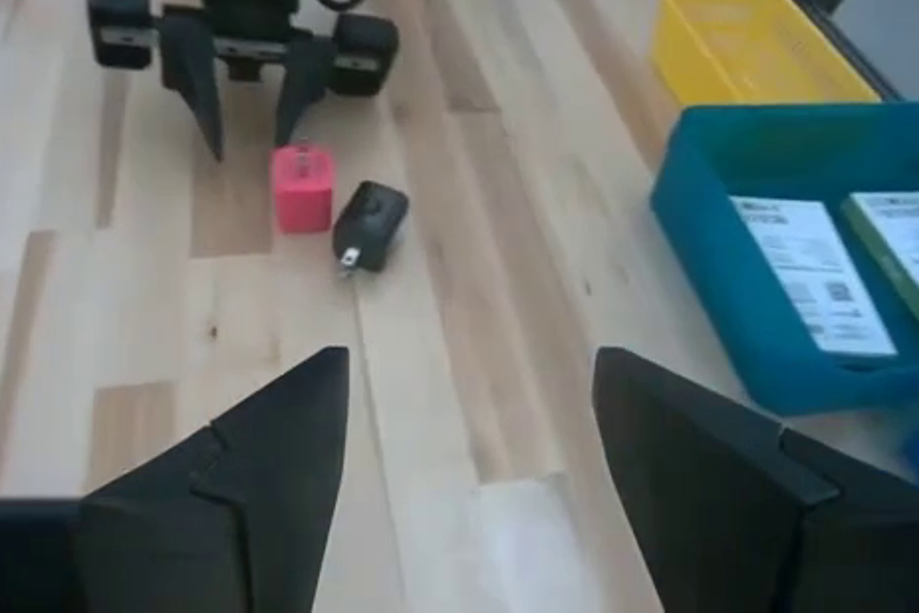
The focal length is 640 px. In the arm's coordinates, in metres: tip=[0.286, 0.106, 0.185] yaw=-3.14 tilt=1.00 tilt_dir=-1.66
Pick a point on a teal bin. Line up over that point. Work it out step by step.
Teal bin: at (709, 296)
Going straight down, the gripper lands at: (370, 586)
Offset right in the image ≈ 0.193 m
Offset up in the image ≈ 0.159 m
Image right, in the arm's axes = (cos(yaw), sin(yaw)) = (cos(-3.14), sin(-3.14)) = (-1.000, -0.002)
Image up, in the arm's axes = (-sin(yaw), cos(yaw)) = (0.002, -1.000)
Move = offset right × image right + offset up × image up = 0.193 × (-1.000, -0.002) + 0.159 × (0.002, -1.000) = (-0.193, -0.159) m
New position = tip + move = (0.286, 0.106) + (-0.193, -0.159) = (0.093, -0.053) m
Length of the move = √((-0.193)² + (-0.159)²) = 0.250 m
Lined up already (within 0.02 m)? 0.250 ≥ 0.02, so no
